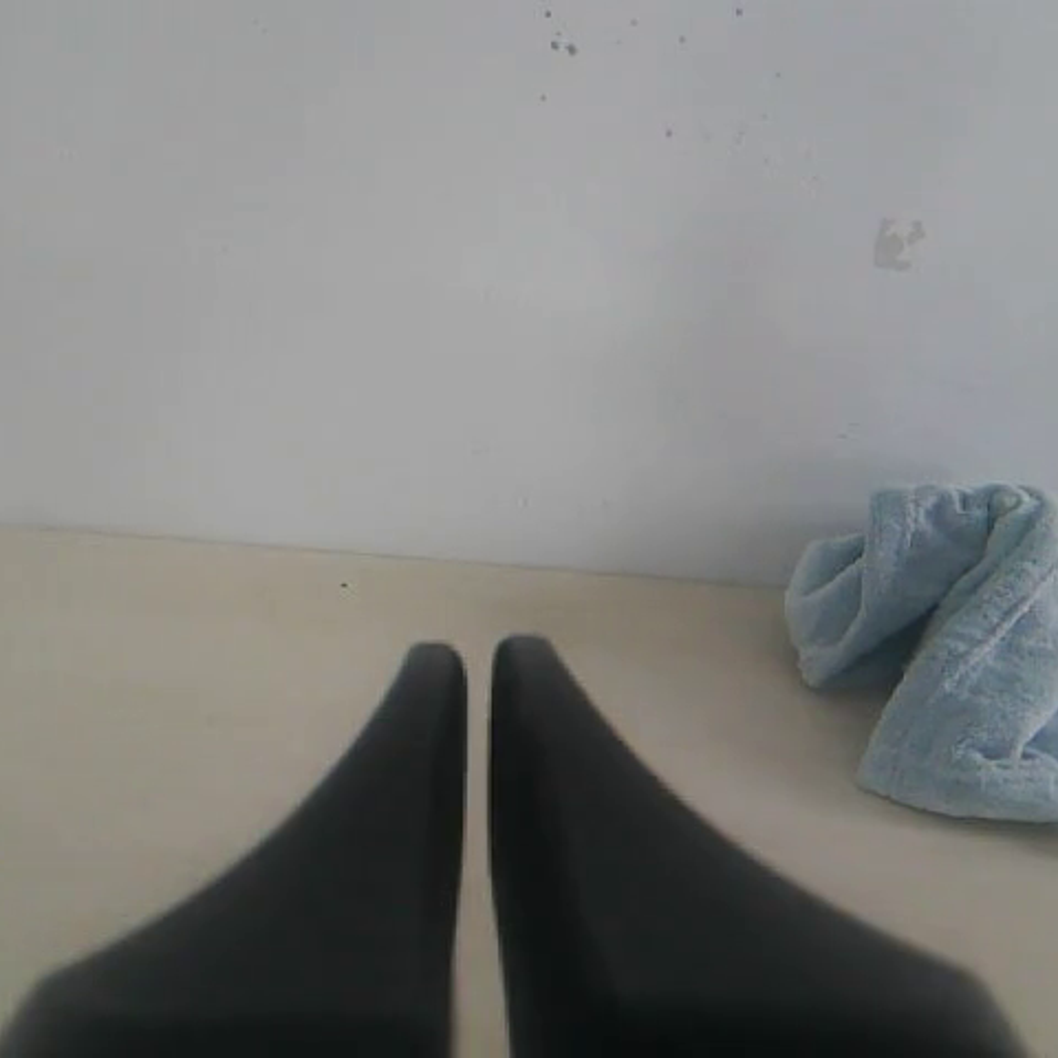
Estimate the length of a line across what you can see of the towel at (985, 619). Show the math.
True span ≈ 14.9 cm
Opposite edges: (985, 488), (985, 816)
Span in pixels = 816 - 488 = 328 px
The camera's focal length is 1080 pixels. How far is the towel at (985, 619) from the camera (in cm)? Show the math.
Distance from the camera = focal length · true span / span in pixels = 1080 · 14.9 / 328 = 49.1 cm
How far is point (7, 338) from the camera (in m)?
0.644
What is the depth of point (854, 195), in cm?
62.9
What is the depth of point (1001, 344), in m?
0.666
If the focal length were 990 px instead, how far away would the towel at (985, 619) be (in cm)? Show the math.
Distance from the camera = focal length · true span / span in pixels = 990 · 14.9 / 328 = 45.0 cm
